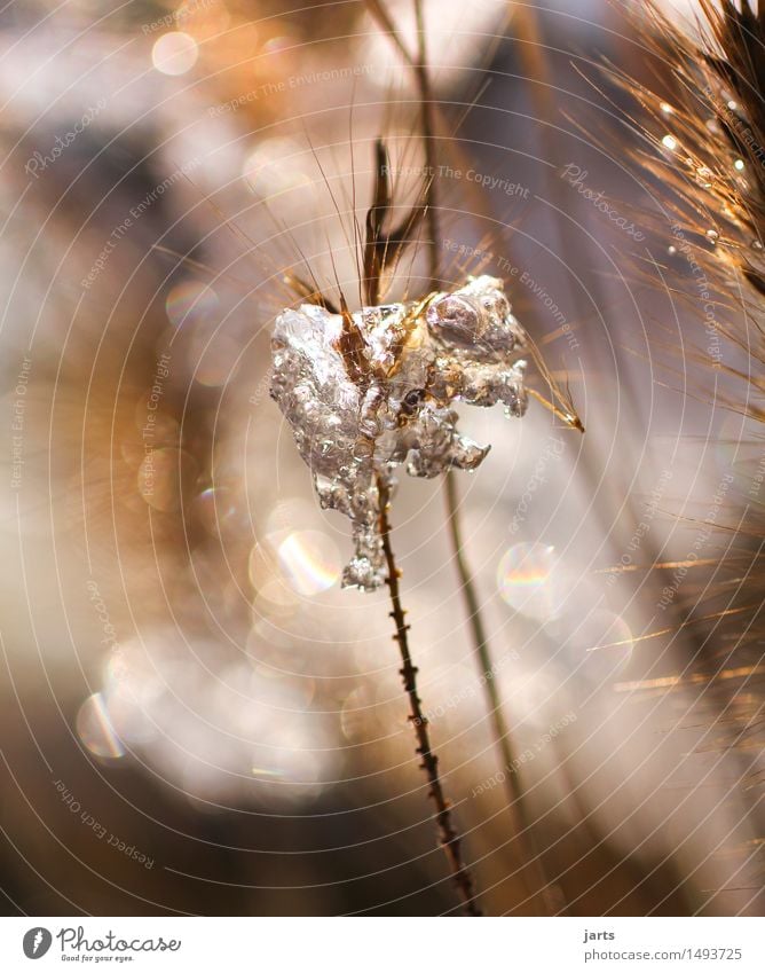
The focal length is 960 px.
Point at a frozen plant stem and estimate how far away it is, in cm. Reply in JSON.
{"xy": [422, 721], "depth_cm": 10.4}
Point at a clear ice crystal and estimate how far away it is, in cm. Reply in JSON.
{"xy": [393, 397], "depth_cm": 8.9}
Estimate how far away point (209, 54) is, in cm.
10.6
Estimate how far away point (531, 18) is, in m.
0.10
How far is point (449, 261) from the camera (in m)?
0.10
